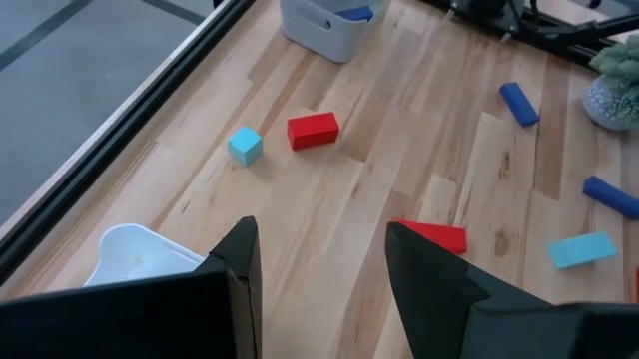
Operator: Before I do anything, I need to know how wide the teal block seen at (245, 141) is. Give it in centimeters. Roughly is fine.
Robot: 4
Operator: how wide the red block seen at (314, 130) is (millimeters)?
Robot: 38
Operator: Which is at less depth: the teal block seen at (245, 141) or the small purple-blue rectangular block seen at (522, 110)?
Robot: teal block
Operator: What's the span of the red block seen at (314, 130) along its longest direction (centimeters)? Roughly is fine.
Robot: 6
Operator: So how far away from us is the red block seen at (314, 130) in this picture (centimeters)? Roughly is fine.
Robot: 40
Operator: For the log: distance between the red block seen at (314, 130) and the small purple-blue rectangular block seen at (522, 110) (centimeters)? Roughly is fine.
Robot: 33
